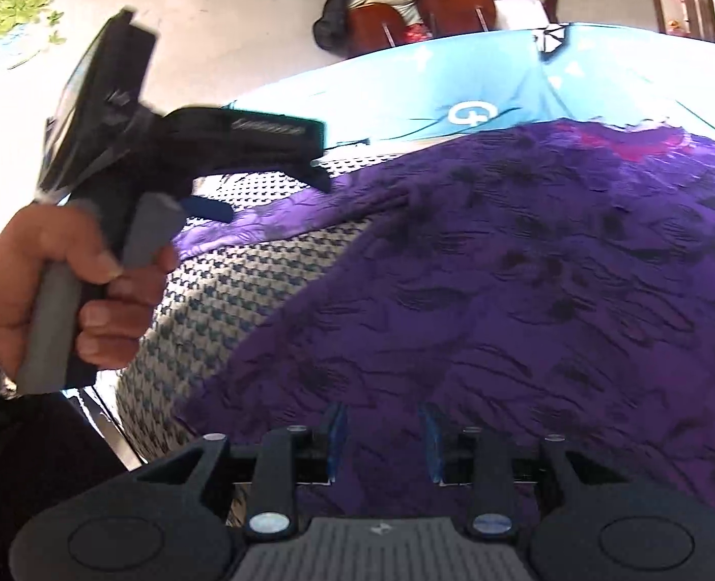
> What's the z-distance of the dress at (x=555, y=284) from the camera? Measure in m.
0.234 meters
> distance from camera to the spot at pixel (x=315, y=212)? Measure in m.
0.462 meters
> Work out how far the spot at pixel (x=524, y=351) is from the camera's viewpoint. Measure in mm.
199 millimeters
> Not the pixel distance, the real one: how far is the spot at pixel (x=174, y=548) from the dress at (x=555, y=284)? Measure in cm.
25.5 centimeters
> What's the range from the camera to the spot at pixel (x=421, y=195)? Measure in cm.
38.4 centimeters
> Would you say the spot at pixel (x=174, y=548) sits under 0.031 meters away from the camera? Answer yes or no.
no
